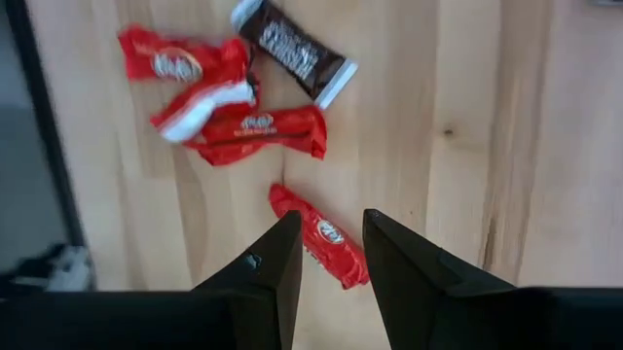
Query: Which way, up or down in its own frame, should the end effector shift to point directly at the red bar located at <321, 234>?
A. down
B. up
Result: A
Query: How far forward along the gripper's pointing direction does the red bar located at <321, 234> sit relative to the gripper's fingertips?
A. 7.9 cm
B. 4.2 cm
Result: A
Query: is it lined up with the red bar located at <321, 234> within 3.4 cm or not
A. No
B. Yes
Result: A
